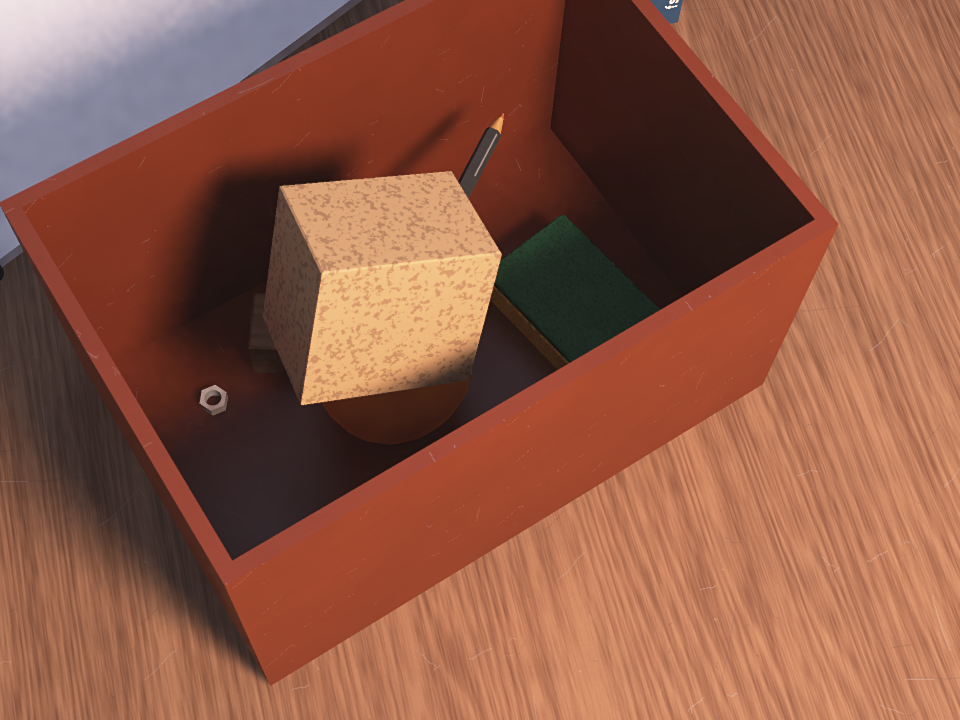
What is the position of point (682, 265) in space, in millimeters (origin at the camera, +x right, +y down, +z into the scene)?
(107, -50, 802)

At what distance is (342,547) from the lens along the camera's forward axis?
62.3cm

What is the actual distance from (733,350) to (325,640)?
239 mm

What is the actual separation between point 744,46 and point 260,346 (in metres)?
0.348

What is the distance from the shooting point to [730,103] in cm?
67.8

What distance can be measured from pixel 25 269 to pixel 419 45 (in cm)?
26.2

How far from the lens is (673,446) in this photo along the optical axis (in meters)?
0.791

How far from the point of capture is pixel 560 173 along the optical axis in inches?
33.69

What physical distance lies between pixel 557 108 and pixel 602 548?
0.249m

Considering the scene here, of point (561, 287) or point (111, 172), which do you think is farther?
point (561, 287)

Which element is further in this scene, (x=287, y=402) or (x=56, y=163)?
(x=56, y=163)

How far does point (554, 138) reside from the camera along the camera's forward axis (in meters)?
0.866

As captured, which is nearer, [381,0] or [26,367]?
[26,367]

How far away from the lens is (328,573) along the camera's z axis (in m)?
0.641

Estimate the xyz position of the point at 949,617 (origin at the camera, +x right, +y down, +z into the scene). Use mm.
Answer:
(234, 128, 756)

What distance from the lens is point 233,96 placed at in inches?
26.50

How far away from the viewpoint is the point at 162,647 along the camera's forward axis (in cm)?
74.0
